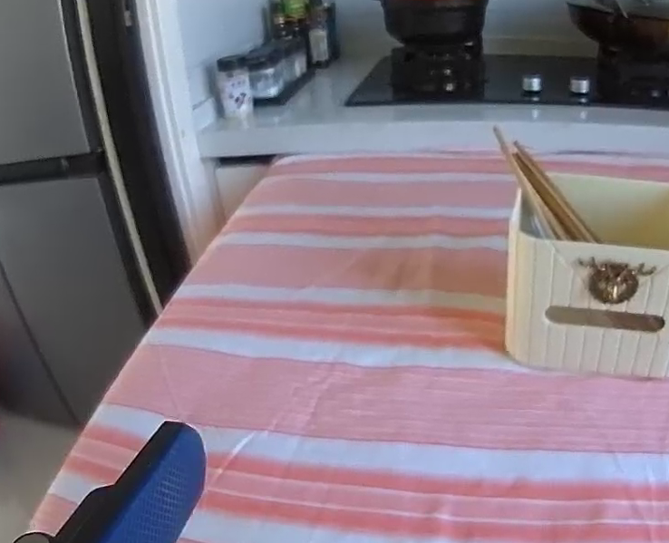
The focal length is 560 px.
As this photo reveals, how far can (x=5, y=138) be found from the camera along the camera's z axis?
0.991 m

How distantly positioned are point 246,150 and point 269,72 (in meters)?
0.176

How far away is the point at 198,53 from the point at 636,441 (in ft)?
2.976

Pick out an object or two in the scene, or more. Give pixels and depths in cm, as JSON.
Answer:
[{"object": "striped tablecloth", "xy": [440, 540], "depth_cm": 32.6}]

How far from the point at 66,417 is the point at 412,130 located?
1.253 metres

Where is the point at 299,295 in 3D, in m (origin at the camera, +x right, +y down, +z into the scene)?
(-0.036, 0.024, 0.578)

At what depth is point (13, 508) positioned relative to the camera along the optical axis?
126.6 centimetres

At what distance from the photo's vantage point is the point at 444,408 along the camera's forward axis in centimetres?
42.3

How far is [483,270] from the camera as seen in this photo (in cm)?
57.4

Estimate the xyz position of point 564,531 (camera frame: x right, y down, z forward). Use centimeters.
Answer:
(14.2, 17.0, 31.1)

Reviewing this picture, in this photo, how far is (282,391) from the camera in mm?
465

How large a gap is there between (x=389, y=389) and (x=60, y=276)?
3.162 feet

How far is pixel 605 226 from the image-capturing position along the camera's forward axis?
470mm

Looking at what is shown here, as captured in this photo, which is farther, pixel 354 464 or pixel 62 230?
pixel 62 230

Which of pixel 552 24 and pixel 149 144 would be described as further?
pixel 552 24

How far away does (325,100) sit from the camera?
102.6 cm

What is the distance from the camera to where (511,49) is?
125.3cm
